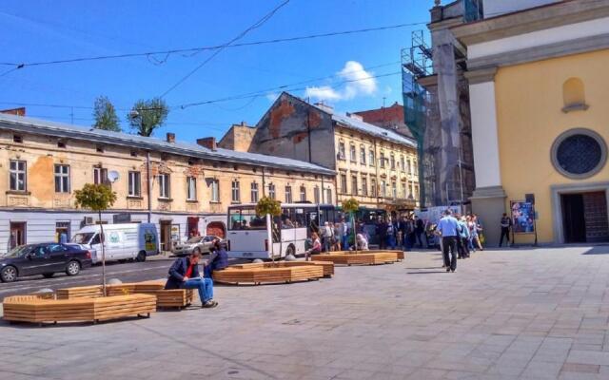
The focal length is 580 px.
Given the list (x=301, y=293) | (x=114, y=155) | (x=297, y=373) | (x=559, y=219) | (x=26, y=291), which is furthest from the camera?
(x=114, y=155)

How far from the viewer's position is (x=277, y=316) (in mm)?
10320

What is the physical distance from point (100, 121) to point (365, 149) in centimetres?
2848

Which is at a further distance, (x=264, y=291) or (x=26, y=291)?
(x=26, y=291)

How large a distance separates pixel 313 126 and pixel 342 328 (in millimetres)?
47137

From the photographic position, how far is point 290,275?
15.6 metres

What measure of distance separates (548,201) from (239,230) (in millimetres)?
15035

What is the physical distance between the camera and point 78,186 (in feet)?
113

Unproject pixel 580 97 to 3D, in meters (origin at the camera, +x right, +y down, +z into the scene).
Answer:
(13.49, -4.53, 28.53)

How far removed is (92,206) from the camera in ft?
42.9

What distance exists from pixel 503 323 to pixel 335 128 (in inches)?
1825

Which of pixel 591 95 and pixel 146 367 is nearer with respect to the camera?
pixel 146 367

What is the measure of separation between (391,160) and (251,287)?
50.9 metres

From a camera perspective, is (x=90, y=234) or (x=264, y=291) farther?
(x=90, y=234)

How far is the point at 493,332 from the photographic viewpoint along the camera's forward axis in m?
8.01

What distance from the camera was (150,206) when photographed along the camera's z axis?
38688mm

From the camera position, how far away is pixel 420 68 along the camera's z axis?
139 ft

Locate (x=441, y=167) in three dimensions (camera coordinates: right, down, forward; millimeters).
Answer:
(8014, -1312, 34312)

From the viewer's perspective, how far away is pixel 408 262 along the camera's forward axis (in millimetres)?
21125

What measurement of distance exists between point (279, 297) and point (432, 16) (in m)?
32.6

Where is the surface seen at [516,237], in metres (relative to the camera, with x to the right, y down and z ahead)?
(10.30, 2.34, 28.45)

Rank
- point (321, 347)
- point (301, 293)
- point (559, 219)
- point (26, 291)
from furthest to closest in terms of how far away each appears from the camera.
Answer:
point (559, 219), point (26, 291), point (301, 293), point (321, 347)

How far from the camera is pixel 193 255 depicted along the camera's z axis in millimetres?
12133
